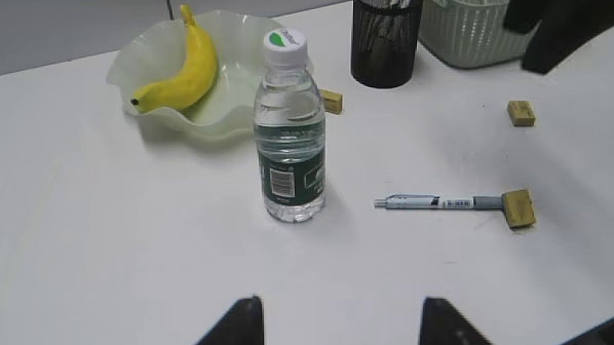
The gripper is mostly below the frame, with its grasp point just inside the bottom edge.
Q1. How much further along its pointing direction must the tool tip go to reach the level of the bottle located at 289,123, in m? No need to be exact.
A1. It's 0.28 m.

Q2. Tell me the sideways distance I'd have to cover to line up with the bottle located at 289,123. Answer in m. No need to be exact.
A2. Roughly 0.03 m left.

